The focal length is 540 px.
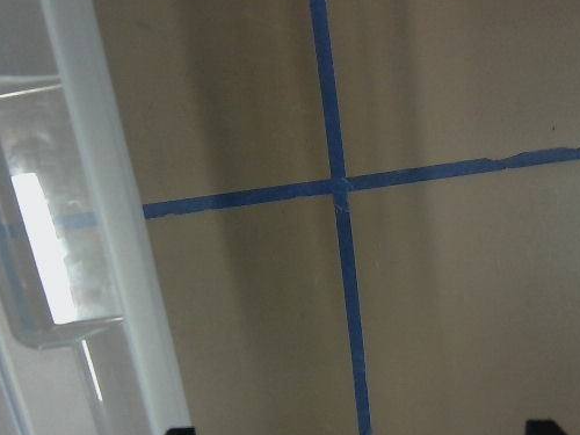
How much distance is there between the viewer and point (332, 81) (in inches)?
13.68

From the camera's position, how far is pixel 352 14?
33.8cm

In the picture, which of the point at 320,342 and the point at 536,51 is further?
the point at 320,342

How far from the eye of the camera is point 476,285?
38.4 centimetres

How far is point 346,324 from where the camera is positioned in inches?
15.30

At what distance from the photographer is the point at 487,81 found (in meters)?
0.35

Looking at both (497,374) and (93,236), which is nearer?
(93,236)

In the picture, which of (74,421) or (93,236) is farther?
(74,421)

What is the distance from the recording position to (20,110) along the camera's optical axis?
34.7 centimetres

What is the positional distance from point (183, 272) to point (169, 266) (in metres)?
0.01

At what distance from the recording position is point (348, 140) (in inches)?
14.04

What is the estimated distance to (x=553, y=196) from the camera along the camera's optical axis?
14.56 inches

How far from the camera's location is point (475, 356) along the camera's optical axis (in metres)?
0.40

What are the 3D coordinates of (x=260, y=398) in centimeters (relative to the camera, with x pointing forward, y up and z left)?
(40.1, -13.6, 2.2)

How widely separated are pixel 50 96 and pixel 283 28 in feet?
0.49

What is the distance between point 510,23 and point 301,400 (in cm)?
30.0

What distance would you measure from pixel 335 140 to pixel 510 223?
0.452 ft

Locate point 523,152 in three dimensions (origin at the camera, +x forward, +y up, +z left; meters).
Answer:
(0.362, 0.044, -0.159)

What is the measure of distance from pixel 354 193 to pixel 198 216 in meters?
0.11

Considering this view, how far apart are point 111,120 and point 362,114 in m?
0.16

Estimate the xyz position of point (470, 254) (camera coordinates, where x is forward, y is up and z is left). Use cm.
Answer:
(37.8, -2.6, -12.9)
